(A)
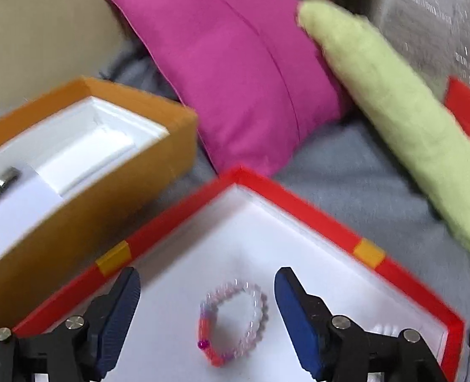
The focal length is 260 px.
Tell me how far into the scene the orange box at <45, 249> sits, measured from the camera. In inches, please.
5.1 in or so.
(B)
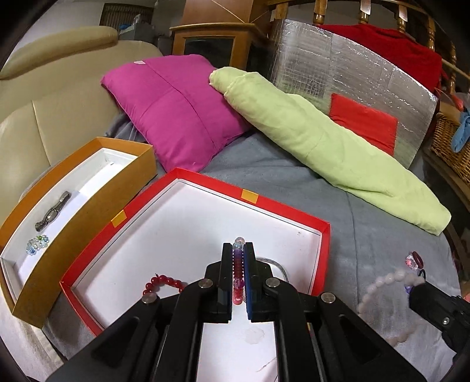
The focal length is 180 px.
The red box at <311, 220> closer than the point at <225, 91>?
yes
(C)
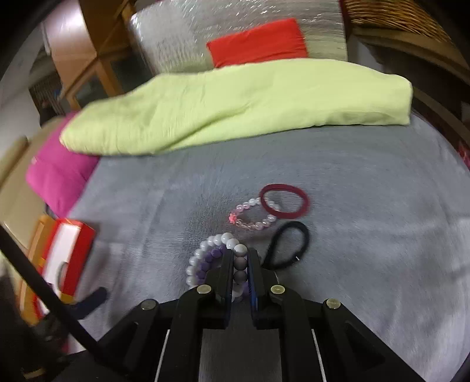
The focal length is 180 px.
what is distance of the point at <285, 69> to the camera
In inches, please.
The point at <285, 69> sits about 10.9 in away.
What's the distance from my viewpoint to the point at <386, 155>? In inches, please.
7.5 in, roughly.
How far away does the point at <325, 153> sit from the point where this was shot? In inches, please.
It's roughly 8.6 in from the lens.
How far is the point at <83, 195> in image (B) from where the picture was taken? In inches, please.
It's about 9.9 in away.
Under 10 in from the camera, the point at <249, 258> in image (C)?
yes
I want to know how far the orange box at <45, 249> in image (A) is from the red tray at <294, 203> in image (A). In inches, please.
About 7.6 in.
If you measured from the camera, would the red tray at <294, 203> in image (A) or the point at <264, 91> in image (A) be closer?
The red tray at <294, 203> in image (A), by the look of it.
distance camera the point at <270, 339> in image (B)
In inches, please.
About 5.7 in.
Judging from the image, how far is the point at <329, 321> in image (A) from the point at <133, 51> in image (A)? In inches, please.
My estimate is 16.3 in.
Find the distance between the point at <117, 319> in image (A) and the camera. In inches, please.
The camera is 3.0 in from the point at <117, 319> in image (A).
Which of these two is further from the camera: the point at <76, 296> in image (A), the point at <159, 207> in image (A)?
Looks like the point at <159, 207> in image (A).
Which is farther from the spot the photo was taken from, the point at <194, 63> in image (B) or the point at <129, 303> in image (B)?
The point at <194, 63> in image (B), by depth.
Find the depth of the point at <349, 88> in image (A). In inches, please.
Looks like 12.0 in.
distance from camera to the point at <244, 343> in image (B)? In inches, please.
Approximately 5.5 in.
